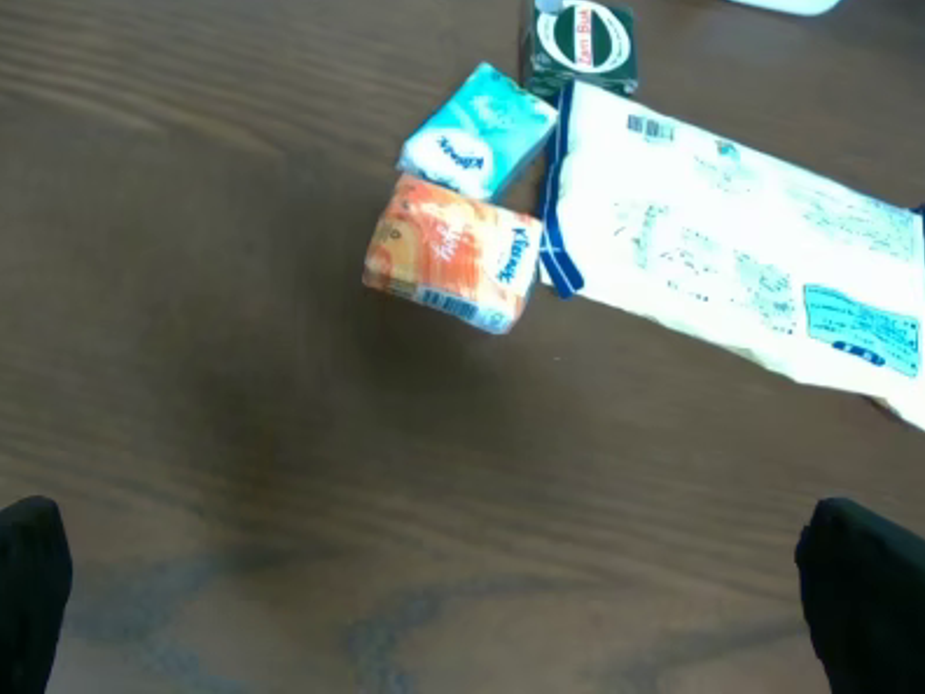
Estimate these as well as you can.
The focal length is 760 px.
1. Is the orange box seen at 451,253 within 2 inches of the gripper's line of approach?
no
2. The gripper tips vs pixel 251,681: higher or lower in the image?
higher
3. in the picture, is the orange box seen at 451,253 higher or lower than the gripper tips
higher
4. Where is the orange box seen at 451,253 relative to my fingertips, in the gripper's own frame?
right: 0.4 inches, down: 2.8 inches, forward: 9.6 inches
